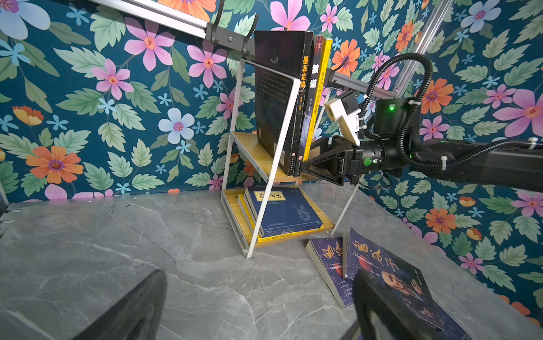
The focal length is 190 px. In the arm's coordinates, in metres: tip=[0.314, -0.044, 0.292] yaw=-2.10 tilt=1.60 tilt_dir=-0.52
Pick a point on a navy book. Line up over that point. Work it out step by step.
Navy book: pixel (282, 209)
Spot straight below the gripper: below the picture
Error right in the picture ≈ 0.107 m
Error up in the picture ≈ 0.346 m
Picture right, in the arm's axes = (cos(yaw), sin(yaw)) = (cos(-2.10), sin(-2.10)) = (-0.505, -0.863)
Picture up, in the arm's axes = (-sin(yaw), cos(yaw)) = (0.863, -0.505)
Move = error right · picture right + error up · picture up = 0.107 · (-0.505, -0.863) + 0.346 · (0.863, -0.505) = (0.245, -0.267) m
Target = tip + move = (0.314, -0.044) + (0.245, -0.267) = (0.559, -0.311) m
Distance to move = √(0.245² + (-0.267)²) = 0.362 m
Lined up before the move (within 0.02 m)? 0.362 ≥ 0.02, so no
